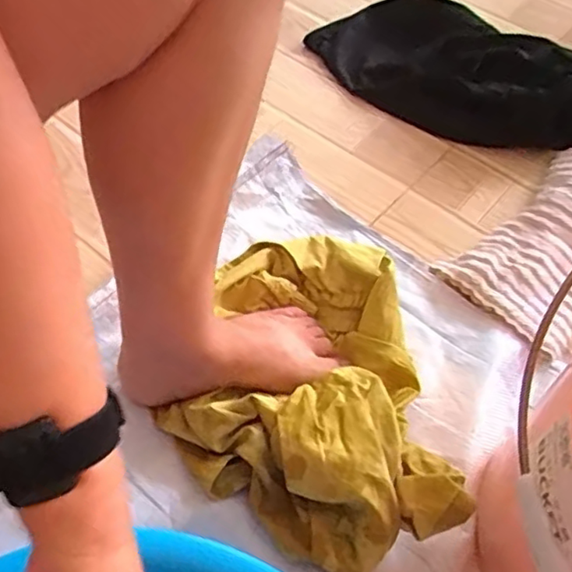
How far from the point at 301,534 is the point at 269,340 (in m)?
0.156

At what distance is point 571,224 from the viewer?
655mm

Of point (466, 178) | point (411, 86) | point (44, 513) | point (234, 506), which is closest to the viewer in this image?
point (44, 513)

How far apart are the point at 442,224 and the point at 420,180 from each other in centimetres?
6.4

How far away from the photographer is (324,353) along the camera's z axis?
1.800ft

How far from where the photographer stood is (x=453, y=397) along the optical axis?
55.2 cm

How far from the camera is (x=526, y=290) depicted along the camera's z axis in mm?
612

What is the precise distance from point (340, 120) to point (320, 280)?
28.1 centimetres

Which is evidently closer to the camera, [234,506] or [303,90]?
[234,506]

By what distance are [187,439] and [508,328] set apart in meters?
0.318

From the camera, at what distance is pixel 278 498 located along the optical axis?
18.62 inches

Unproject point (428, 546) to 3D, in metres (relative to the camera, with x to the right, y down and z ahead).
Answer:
(0.107, 0.198, 0.474)

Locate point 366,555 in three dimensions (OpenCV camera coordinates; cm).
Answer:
(5.6, 19.1, 43.9)

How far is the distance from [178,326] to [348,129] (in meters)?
0.422

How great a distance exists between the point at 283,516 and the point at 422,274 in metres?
0.287

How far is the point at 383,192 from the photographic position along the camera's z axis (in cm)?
71.0

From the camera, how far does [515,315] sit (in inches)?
23.52

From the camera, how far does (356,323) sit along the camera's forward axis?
57.3 cm

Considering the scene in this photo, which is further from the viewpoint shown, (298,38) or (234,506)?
(298,38)

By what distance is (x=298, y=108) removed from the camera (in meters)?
0.784

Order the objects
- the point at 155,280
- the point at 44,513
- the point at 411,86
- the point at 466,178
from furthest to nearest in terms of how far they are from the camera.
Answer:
the point at 411,86 → the point at 466,178 → the point at 155,280 → the point at 44,513

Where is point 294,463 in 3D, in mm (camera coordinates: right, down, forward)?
(5, 128, 443)

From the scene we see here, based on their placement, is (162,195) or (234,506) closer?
(162,195)
